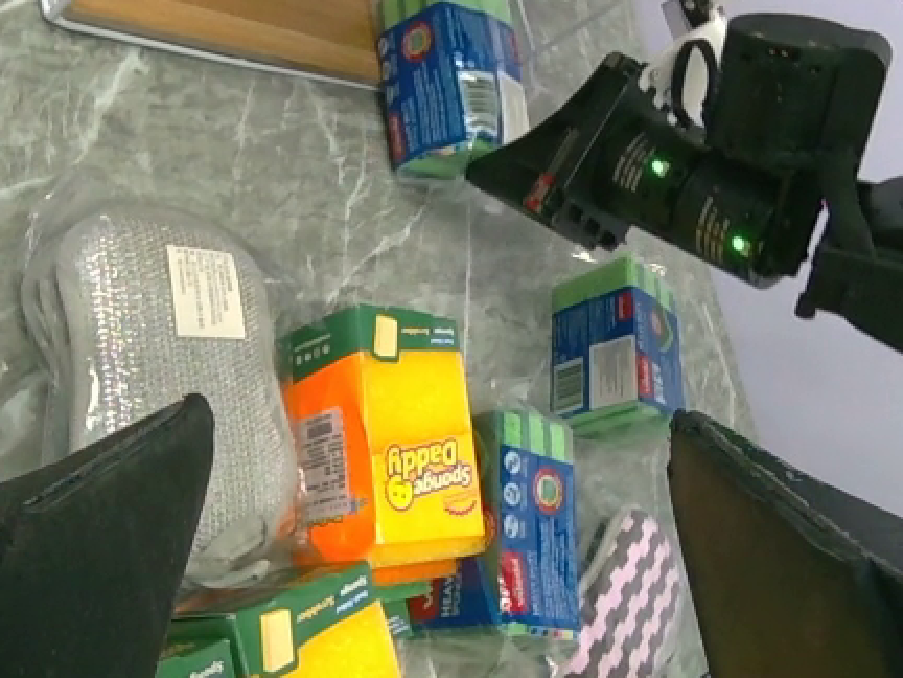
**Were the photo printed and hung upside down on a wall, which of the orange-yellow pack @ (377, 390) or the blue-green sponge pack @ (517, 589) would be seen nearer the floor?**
the orange-yellow pack

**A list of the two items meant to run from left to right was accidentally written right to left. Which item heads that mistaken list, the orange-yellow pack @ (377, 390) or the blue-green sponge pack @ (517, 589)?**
the blue-green sponge pack

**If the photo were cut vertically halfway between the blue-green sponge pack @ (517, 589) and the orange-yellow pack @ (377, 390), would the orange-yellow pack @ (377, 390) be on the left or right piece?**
left

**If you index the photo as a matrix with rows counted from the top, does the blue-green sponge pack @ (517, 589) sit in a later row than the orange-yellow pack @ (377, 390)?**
yes

